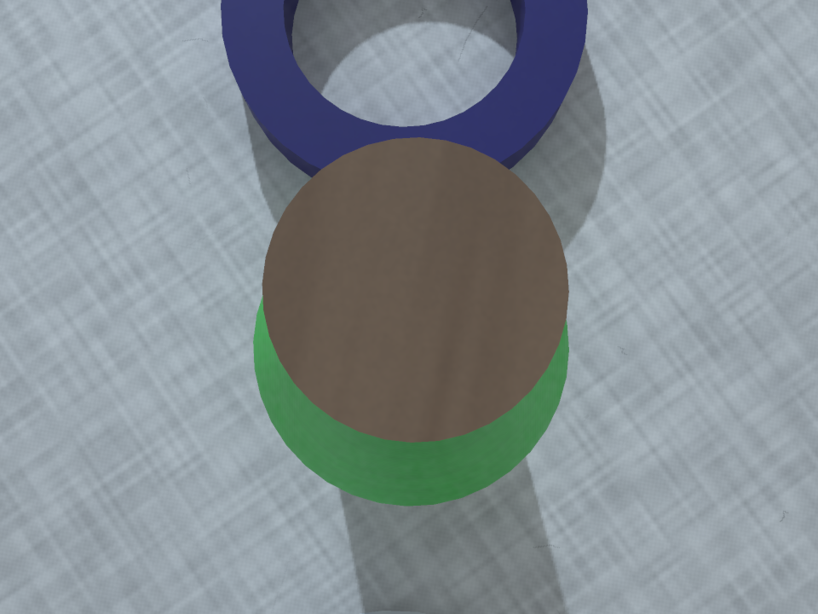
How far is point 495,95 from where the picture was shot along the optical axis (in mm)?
313

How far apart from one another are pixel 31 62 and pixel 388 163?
0.912ft

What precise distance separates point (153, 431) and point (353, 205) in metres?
0.24

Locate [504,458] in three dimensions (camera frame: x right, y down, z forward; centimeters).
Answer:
(1.7, 2.7, 17.9)

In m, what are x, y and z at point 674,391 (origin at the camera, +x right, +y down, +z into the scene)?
(0.087, 0.028, 0.328)

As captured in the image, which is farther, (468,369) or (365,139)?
(365,139)

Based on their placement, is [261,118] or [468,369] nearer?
[468,369]

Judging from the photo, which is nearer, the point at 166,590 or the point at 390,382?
the point at 390,382

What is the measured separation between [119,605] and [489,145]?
18.7 cm

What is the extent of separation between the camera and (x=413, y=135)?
1.021 feet

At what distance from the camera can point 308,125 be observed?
0.31 metres

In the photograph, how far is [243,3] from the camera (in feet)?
1.03

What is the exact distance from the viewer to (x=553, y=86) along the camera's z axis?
1.027ft

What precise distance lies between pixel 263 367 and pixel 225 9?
0.17 m

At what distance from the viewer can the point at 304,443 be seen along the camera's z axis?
178 mm

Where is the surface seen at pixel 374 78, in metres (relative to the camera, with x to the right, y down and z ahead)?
(-0.012, -0.077, 0.338)

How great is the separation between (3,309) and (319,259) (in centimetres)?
26.3

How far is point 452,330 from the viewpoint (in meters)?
0.10

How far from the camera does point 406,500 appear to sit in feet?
0.60

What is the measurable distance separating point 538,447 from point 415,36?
0.470ft

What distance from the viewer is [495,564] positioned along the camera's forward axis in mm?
322
